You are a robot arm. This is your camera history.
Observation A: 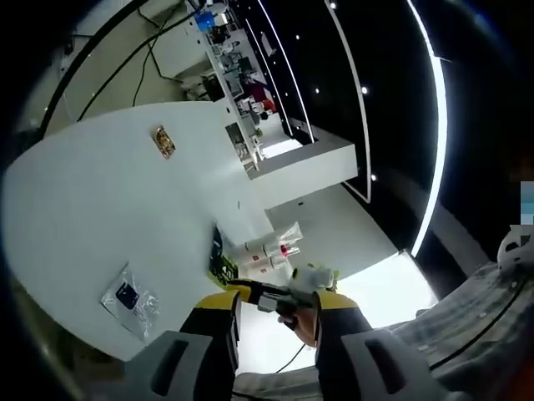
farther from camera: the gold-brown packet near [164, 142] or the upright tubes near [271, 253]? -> The upright tubes
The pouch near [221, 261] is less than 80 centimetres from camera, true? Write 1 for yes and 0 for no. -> 1
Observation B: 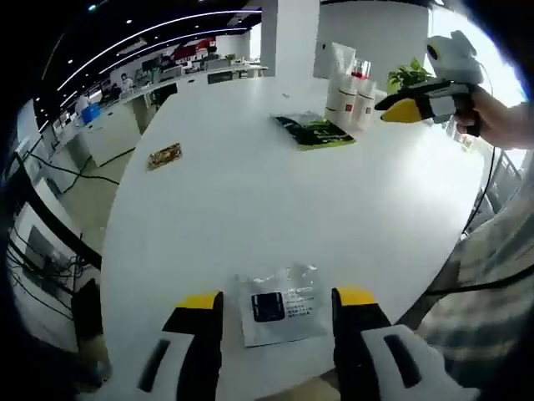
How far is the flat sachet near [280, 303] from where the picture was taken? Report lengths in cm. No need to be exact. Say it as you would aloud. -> Twelve centimetres
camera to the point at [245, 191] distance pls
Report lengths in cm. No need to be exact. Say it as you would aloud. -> Nineteen centimetres
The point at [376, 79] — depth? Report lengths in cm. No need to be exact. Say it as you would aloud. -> One hundred seventy-five centimetres
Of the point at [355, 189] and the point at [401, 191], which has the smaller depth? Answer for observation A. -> The point at [401, 191]
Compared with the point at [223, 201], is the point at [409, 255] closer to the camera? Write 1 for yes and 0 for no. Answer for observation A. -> 0
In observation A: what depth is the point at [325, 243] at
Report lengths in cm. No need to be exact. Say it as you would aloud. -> Three hundred five centimetres
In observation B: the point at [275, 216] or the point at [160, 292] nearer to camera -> The point at [160, 292]
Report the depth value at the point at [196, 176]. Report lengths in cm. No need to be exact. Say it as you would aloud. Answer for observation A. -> Thirty-eight centimetres
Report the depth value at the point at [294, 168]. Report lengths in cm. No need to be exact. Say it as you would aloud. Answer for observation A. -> Two hundred ninety-one centimetres
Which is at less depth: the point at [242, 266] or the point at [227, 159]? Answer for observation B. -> The point at [242, 266]
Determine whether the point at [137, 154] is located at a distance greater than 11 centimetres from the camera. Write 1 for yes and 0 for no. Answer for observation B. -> 1
